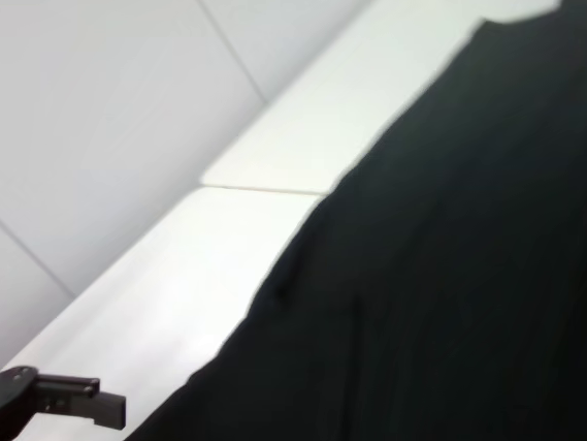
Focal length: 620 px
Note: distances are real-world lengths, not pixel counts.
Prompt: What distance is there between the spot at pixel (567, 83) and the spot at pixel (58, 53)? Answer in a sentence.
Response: The real-world distance between the spot at pixel (567, 83) and the spot at pixel (58, 53) is approximately 57.9 cm.

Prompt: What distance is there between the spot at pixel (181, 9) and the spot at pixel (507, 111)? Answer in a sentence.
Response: The real-world distance between the spot at pixel (181, 9) and the spot at pixel (507, 111) is approximately 48.9 cm.

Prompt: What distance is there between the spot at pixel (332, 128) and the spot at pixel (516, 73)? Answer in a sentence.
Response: The real-world distance between the spot at pixel (332, 128) and the spot at pixel (516, 73) is approximately 22.4 cm.

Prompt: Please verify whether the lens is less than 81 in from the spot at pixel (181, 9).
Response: yes

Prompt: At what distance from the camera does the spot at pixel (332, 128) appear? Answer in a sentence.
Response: In camera coordinates, the spot at pixel (332, 128) has a depth of 74.7 cm.

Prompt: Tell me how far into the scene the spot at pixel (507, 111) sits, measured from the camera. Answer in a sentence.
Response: From where the picture was taken, the spot at pixel (507, 111) is about 56.2 cm away.

